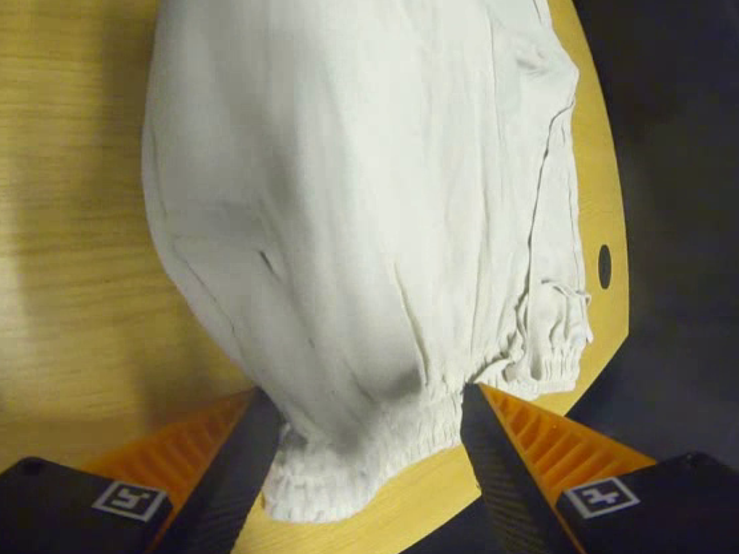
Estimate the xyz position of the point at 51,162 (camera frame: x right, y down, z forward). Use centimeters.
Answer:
(-9.1, -3.2, 9.2)

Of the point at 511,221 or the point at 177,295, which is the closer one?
the point at 177,295

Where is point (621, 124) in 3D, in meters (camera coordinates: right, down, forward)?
(0.379, -0.239, 0.513)

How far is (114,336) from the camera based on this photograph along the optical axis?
110 millimetres

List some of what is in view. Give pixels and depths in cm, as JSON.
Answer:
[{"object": "waist", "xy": [359, 465], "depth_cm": 15.4}]

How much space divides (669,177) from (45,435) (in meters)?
0.669

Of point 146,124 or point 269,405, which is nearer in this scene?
point 146,124

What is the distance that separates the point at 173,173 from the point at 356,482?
0.480 feet

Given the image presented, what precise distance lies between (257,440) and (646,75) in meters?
0.664

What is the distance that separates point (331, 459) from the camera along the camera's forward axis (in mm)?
148

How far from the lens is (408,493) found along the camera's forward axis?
21.0 centimetres

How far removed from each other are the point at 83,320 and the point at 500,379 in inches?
8.14

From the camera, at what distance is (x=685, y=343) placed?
493mm

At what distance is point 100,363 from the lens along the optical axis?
0.348ft

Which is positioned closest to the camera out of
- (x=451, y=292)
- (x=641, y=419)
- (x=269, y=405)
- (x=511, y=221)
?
(x=269, y=405)

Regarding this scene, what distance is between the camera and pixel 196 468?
9.0 centimetres

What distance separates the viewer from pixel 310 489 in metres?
0.145

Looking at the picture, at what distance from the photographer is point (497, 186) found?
0.769ft
